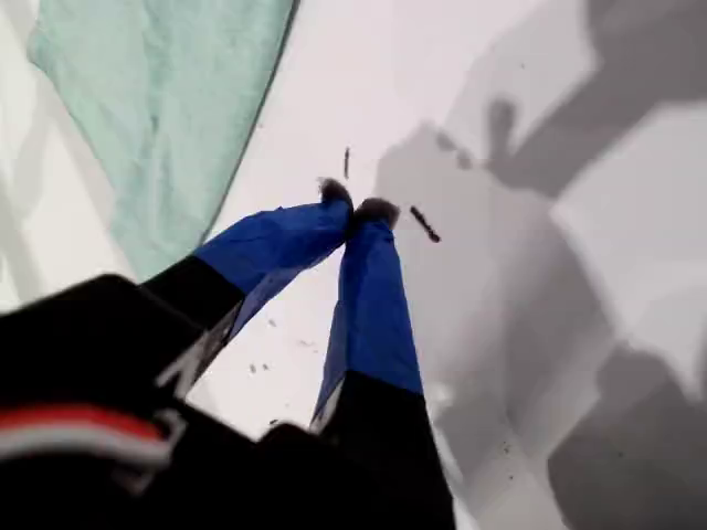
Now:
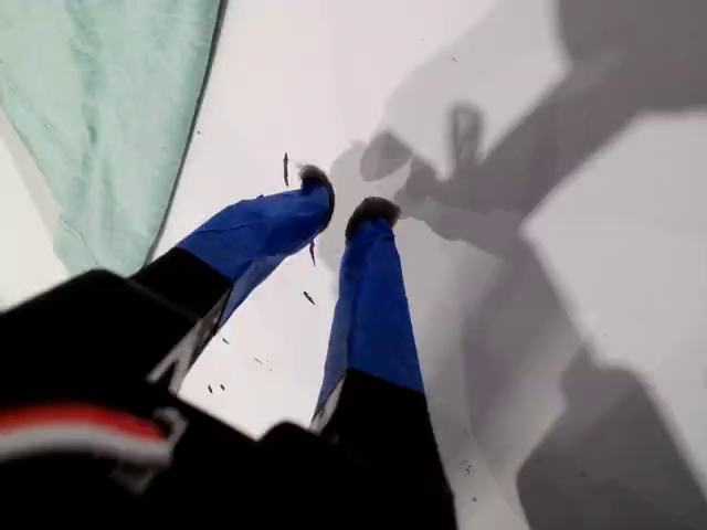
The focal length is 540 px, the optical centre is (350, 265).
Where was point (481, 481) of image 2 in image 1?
[514, 464]
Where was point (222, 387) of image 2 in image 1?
[265, 366]
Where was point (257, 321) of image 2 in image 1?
[305, 305]
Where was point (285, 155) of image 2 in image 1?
[347, 149]
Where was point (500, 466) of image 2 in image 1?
[534, 450]
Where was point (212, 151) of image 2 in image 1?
[274, 144]
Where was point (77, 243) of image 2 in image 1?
[132, 224]
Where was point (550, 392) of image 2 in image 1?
[588, 382]
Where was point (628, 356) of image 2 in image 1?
[665, 350]
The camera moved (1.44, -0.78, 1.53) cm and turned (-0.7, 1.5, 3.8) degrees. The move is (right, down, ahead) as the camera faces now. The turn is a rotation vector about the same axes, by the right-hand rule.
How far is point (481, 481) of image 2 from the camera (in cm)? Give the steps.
In image 1: (514, 464)
Lens distortion: small
With the camera's turn undone = (514, 464) rotated by (0.7, -1.5, -3.8) degrees = (510, 444)
Parallax in y = 444 - 481 = -37 px
Pixels from centre = 444 - 265 = 179 px
Depth = (focal length · move down - pixels from centre · move ahead) / parallax = (540 · (-0.78) - 179 · 1.53) / (-37) = (-421.2 - 273.87) / (-37) = -695.07 / (-37) = 18.8 cm
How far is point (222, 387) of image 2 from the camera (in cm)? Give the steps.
In image 1: (265, 366)
Lens distortion: small
With the camera's turn undone = (265, 366) rotated by (0.7, -1.5, -3.8) degrees = (257, 365)
Parallax in x = 257 - 222 = 35 px
Pixels from centre = 257 - 350 = -93 px
Depth = (focal length · move right - pixels from centre · move ahead) / parallax = (540 · 1.44 - (-93) · 1.53) / 35 = (777.6 - (-142.29)) / 35 = 919.89 / 35 = 26.3 cm
